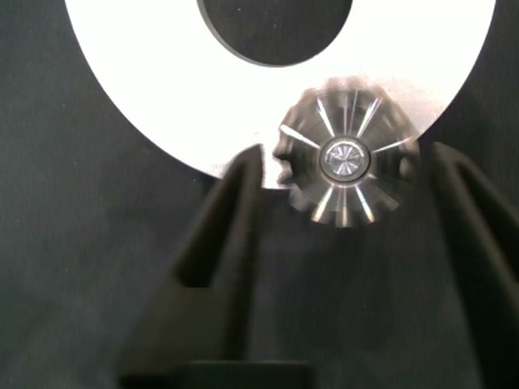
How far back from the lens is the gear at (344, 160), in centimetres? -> approximately 11.4 cm
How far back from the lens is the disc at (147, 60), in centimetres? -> approximately 14.2 cm
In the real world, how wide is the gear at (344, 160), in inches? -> approximately 1.6 in
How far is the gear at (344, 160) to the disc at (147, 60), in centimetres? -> approximately 7.8 cm
